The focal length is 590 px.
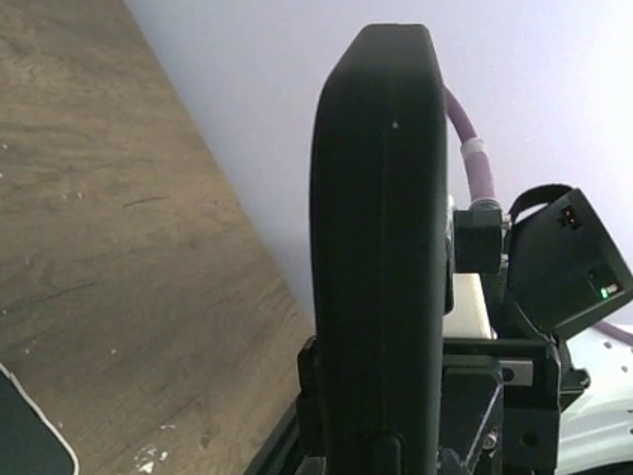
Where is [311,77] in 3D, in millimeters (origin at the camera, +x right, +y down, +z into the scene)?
(-4, -205, 776)

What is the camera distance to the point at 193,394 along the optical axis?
49.0 cm

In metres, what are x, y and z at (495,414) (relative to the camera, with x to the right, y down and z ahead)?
(0.058, 0.058, 0.185)

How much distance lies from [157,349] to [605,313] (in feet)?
1.124

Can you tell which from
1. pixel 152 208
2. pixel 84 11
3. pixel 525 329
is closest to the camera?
pixel 525 329

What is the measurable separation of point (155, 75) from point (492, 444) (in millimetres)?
658

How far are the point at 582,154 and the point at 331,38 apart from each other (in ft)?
1.137

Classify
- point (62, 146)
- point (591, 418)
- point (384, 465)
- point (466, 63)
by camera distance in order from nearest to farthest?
point (384, 465) → point (591, 418) → point (62, 146) → point (466, 63)

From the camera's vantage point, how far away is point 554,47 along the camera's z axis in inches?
27.32

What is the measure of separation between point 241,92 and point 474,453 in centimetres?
69.8

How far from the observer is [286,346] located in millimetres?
683

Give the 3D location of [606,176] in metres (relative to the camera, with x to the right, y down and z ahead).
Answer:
(0.358, -0.076, 0.700)

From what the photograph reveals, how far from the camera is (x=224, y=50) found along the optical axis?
2.625ft

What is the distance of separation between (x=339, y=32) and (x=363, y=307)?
748 mm

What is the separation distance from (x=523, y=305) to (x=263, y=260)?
0.500 m

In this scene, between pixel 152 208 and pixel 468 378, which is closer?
pixel 468 378

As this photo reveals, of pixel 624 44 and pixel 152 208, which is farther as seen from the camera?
pixel 624 44

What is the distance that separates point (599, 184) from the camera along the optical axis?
703 millimetres

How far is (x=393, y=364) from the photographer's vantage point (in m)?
0.063

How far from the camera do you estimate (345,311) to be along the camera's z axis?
61 mm

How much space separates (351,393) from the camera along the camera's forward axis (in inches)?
2.54

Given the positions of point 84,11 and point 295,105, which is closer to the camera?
point 84,11

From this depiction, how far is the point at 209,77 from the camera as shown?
0.810 meters
